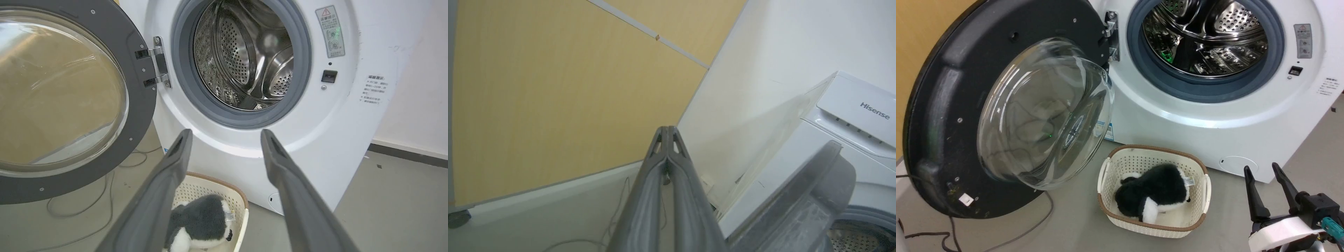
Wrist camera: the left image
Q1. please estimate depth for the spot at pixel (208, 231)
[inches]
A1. 17.6 in

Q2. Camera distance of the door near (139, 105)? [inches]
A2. 18.1 in

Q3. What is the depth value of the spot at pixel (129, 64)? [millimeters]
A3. 407 mm

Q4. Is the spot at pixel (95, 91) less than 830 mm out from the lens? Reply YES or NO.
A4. YES

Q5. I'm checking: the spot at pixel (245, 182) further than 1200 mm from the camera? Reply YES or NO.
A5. NO

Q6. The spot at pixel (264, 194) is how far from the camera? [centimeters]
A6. 54.3 cm

